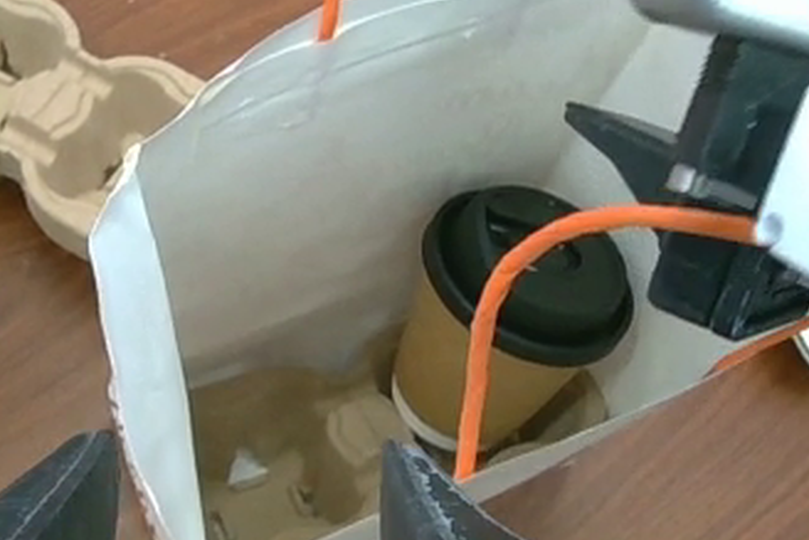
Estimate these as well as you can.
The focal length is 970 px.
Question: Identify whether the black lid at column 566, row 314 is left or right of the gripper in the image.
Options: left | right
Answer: right

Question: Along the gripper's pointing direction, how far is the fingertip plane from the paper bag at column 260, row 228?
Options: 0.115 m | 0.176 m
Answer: 0.176 m

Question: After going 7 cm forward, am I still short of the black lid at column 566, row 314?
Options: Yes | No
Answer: Yes

